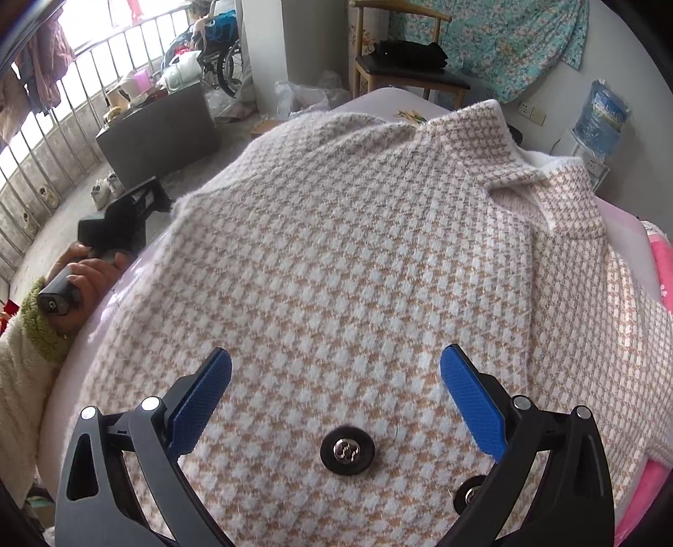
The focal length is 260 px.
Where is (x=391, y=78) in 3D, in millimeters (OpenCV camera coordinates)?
(207, -717, 709)

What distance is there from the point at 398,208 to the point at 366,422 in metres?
0.152

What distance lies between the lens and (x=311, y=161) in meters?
0.213

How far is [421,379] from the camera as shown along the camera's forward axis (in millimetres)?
128

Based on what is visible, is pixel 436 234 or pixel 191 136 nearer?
pixel 436 234

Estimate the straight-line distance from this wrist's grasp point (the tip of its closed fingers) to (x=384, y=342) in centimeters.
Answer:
2.9

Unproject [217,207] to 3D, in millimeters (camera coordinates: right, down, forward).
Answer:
(-93, -57, 188)

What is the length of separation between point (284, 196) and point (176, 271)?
0.321 feet

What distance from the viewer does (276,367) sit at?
13.2cm

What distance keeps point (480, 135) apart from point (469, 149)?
0.087 ft

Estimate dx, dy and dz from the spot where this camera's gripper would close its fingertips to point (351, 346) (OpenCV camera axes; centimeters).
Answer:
(0.8, 0.1, 1.0)

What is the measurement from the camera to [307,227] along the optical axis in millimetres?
178

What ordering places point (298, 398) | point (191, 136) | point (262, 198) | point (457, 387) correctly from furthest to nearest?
point (191, 136)
point (262, 198)
point (298, 398)
point (457, 387)

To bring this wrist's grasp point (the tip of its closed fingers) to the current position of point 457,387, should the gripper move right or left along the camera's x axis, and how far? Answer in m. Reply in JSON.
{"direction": "right", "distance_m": 0.050}

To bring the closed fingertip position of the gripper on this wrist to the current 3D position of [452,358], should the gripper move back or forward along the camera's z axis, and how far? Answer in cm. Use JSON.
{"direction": "back", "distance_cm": 3.0}

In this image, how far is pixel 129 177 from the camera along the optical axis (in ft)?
2.997

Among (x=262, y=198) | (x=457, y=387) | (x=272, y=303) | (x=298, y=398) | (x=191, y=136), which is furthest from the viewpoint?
(x=191, y=136)

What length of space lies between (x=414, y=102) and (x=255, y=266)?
1.121 ft

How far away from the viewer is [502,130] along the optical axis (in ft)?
0.705

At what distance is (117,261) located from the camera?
0.588 ft

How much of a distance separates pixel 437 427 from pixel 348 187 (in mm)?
180

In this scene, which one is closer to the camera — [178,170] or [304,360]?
[304,360]

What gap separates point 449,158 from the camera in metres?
0.225

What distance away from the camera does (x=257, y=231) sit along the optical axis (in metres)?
0.177

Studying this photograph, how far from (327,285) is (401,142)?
177mm

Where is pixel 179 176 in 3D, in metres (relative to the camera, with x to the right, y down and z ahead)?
(-0.732, -0.485, 1.004)
